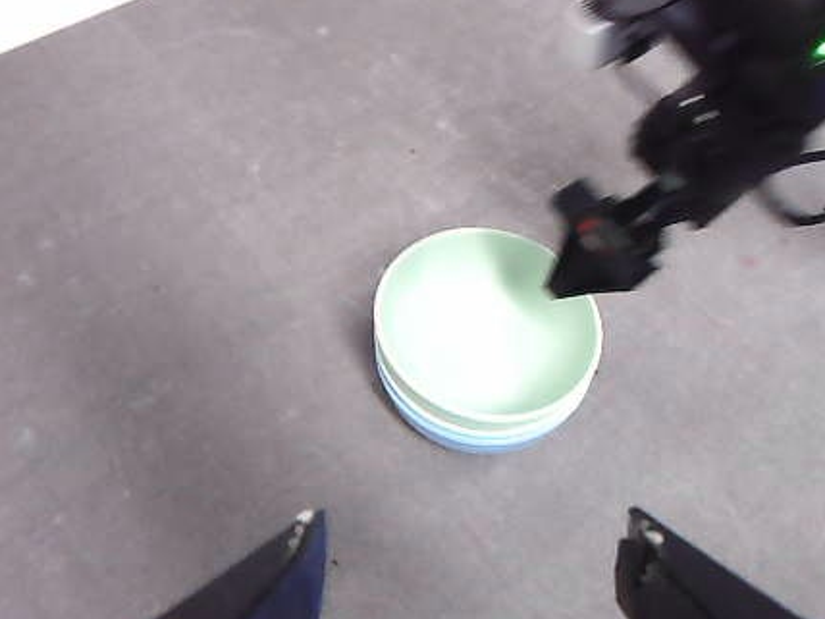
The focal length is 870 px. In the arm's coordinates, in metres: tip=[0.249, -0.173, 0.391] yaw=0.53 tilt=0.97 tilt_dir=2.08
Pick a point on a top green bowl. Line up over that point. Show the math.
Top green bowl: at (471, 328)
Going straight down, the gripper lands: below the image
Offset right in the image ≈ 0.010 m
Offset up in the image ≈ 0.298 m
Image right, in the arm's axes = (cos(yaw), sin(yaw)) = (cos(0.53), sin(0.53)) = (0.863, 0.506)
Image up, in the arm's axes = (-sin(yaw), cos(yaw)) = (-0.506, 0.863)
Move = offset right * image right + offset up * image up = 0.010 * (0.863, 0.506) + 0.298 * (-0.506, 0.863) = (-0.142, 0.262) m
New position = tip + move = (0.249, -0.173) + (-0.142, 0.262) = (0.107, 0.089) m
Distance to move = sqrt((-0.142)^2 + 0.262^2) = 0.298 m
Already lined up (within 0.02 m)? 0.298 >= 0.02, so no
